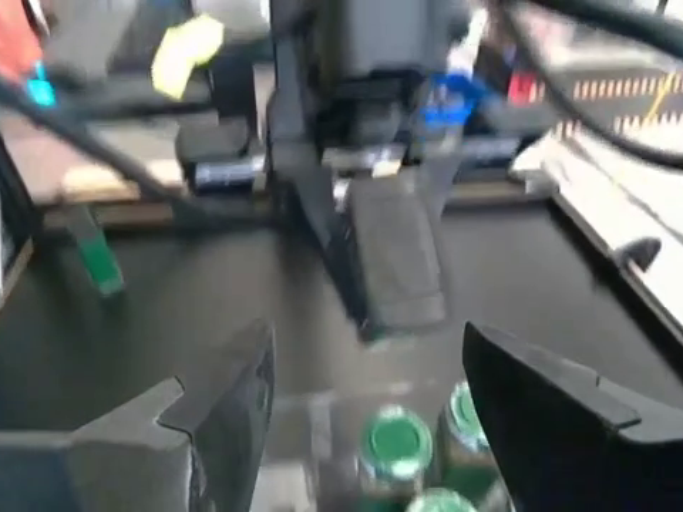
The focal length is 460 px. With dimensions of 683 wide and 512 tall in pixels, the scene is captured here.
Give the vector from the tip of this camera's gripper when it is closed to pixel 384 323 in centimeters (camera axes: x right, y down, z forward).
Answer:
(0.7, 0.4, 4.5)

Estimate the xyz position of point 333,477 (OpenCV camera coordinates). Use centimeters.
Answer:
(-0.7, 18.6, 38.6)

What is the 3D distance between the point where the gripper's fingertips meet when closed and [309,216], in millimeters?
127

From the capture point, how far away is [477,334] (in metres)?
0.10

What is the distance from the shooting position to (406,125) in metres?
0.23

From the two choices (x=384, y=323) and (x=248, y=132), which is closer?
(x=384, y=323)

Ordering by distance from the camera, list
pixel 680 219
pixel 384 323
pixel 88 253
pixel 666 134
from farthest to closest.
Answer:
pixel 666 134, pixel 680 219, pixel 88 253, pixel 384 323

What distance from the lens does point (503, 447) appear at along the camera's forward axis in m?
0.09

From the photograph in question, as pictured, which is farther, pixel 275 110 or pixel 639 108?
pixel 639 108

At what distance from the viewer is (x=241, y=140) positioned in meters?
0.22

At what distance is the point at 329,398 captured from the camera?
448mm

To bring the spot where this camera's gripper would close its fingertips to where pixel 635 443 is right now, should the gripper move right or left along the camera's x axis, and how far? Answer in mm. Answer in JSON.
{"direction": "right", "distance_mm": 28}

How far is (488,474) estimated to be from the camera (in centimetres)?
30.4

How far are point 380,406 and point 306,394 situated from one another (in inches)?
2.85

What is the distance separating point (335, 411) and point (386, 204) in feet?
1.04

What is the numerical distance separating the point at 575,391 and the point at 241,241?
594mm

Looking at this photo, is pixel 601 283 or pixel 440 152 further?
pixel 601 283

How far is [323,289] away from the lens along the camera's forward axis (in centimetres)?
56.3

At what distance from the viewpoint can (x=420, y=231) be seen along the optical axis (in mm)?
166

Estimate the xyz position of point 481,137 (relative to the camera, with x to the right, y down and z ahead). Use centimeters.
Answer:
(7.2, -6.1, 24.1)

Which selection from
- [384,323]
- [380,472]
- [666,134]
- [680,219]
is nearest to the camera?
[384,323]

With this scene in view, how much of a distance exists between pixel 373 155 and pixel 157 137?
2.231ft

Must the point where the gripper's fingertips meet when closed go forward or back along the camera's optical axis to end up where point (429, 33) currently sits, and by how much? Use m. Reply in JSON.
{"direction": "forward", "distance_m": 0.074}

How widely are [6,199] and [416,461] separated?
581 mm

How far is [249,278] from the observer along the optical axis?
1.891 feet

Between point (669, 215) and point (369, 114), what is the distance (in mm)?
2334

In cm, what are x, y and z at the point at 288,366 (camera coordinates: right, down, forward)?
(-5.6, 11.4, 47.6)
